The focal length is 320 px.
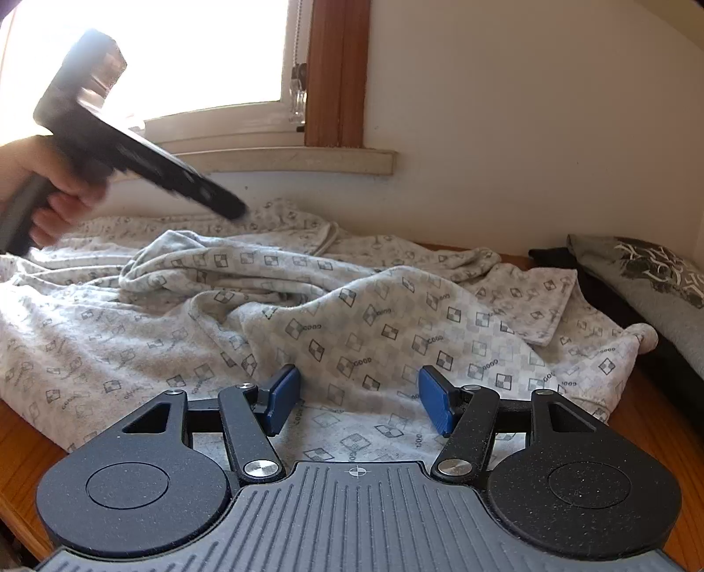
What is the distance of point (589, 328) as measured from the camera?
0.689 feet

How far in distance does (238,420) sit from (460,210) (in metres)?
0.351

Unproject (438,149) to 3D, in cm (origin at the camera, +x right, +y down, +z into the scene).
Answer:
(9.3, -16.4, 33.1)

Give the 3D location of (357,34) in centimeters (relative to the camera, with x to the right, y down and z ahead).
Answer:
(0.2, -29.1, 27.7)

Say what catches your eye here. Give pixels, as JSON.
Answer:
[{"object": "pale printed garment", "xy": [374, 326]}, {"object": "grey folded garment", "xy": [660, 273]}]

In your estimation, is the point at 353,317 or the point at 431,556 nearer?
the point at 431,556

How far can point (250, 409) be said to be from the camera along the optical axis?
8.2 centimetres

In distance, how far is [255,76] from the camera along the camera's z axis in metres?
0.380

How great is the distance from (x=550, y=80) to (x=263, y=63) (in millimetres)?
393

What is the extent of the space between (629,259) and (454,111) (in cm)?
26.0

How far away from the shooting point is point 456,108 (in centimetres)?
31.1

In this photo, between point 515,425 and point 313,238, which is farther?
point 313,238

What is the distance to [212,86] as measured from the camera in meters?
0.380

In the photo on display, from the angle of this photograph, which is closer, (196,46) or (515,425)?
(515,425)

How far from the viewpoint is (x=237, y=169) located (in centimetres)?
33.3

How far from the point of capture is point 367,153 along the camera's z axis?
0.327 meters

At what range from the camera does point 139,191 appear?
1.171 feet

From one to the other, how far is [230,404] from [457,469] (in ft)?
0.199
